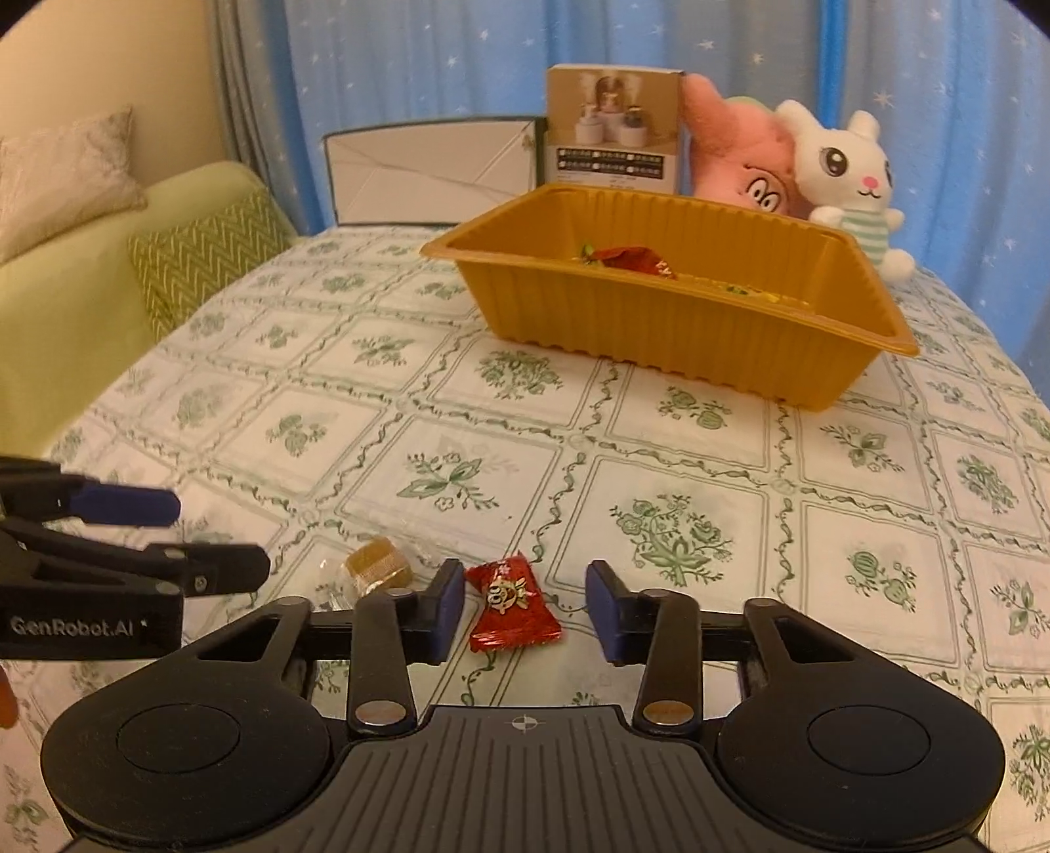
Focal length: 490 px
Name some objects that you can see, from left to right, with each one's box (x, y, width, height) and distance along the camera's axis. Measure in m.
1. green patterned pillow: [129, 189, 162, 152]; 0.876 m
2. clear wrapped yellow candy: [345, 537, 68, 61]; 0.178 m
3. orange plastic basket: [421, 184, 498, 226]; 0.196 m
4. red candy wrapper: [465, 554, 97, 98]; 0.159 m
5. brown cardboard box: [545, 65, 136, 129]; 0.398 m
6. red candy wrapper: [581, 245, 96, 35]; 0.292 m
7. pink plush toy: [681, 74, 130, 144]; 0.384 m
8. white bunny plush toy: [776, 100, 139, 183]; 0.321 m

